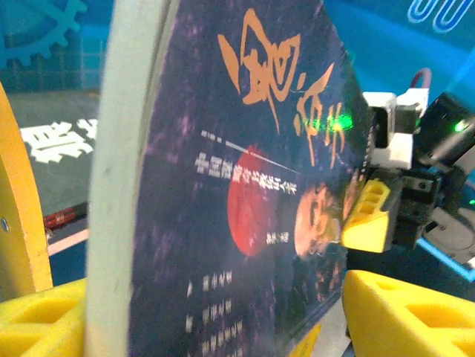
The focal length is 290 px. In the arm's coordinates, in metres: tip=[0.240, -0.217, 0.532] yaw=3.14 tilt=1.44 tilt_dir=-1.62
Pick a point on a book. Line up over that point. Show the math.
Book: at (233, 145)
Spot straight below the gripper: (239, 288)
Error right in the picture ≈ -0.015 m
Error up in the picture ≈ 0.018 m
Picture right, in the arm's axes = (cos(yaw), sin(yaw)) = (cos(3.14), sin(3.14)) = (-1.000, 0.002)
Picture up, in the arm's axes = (-sin(yaw), cos(yaw)) = (-0.002, -1.000)
Move = error right × picture right + error up × picture up = -0.015 × (-1.000, 0.002) + 0.018 × (-0.002, -1.000) = (0.015, -0.018) m
Target = tip + move = (0.240, -0.217) + (0.015, -0.018) = (0.255, -0.235) m
Length of the move = √(0.015² + (-0.018)²) = 0.023 m
Lined up before the move (within 0.02 m)? 0.023 ≥ 0.02, so no
